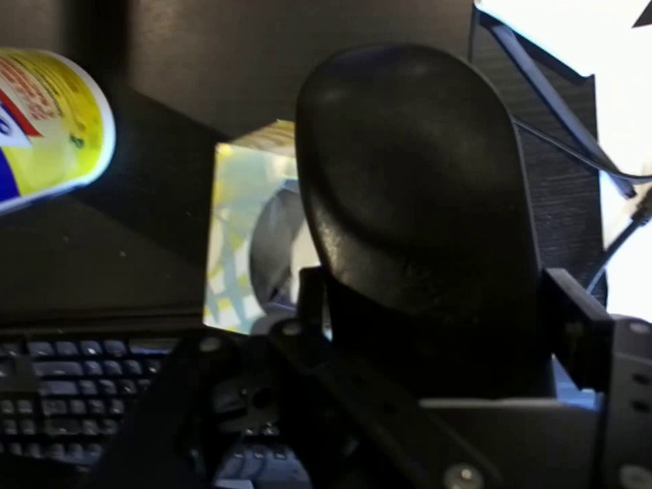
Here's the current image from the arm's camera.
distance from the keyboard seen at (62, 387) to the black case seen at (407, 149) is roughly 45 cm
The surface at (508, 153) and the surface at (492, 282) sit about 4 cm from each other.
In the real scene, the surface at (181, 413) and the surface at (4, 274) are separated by 48 cm, point to point.
